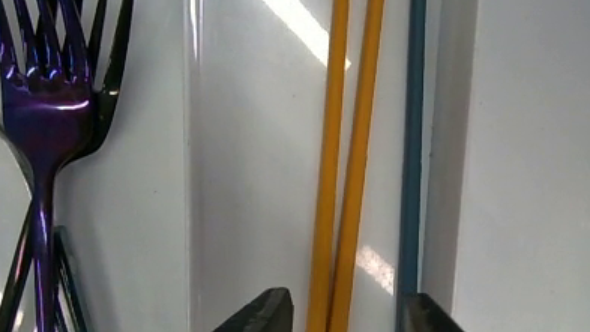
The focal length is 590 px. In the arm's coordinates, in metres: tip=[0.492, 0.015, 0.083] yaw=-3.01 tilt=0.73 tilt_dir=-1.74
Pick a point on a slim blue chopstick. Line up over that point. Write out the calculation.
Slim blue chopstick: pixel (409, 260)
Where the gripper would land: (314, 257)
Offset right in the image ~ 0.033 m
Offset up in the image ~ -0.002 m
Image right, in the arm's axes = (cos(yaw), sin(yaw)) = (cos(-3.01), sin(-3.01)) = (-0.991, -0.131)
Image up, in the arm's axes = (-sin(yaw), cos(yaw)) = (0.131, -0.991)
Move = offset right * image right + offset up * image up = 0.033 * (-0.991, -0.131) + (-0.002) * (0.131, -0.991) = (-0.033, -0.002) m
Goal = tip + move = (0.492, 0.015) + (-0.033, -0.002) = (0.459, 0.013) m
Distance to move = sqrt((-0.033)**2 + (-0.002)**2) = 0.033 m
Lined up to begin with (within 0.02 m)? 0.033 >= 0.02, so no
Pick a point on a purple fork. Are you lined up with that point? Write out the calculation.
Purple fork: pixel (48, 99)
Where the gripper would land: (314, 257)
Offset right in the image ~ -0.075 m
Offset up in the image ~ 0.050 m
Image right, in the arm's axes = (cos(yaw), sin(yaw)) = (cos(-3.01), sin(-3.01)) = (-0.991, -0.131)
Image up, in the arm's axes = (-sin(yaw), cos(yaw)) = (0.131, -0.991)
Move = offset right * image right + offset up * image up = -0.075 * (-0.991, -0.131) + 0.050 * (0.131, -0.991) = (0.081, -0.040) m
Goal = tip + move = (0.492, 0.015) + (0.081, -0.040) = (0.573, -0.025) m
Distance to move = sqrt(0.081**2 + (-0.040)**2) = 0.090 m
Lined up (within 0.02 m)? 0.090 >= 0.02, so no
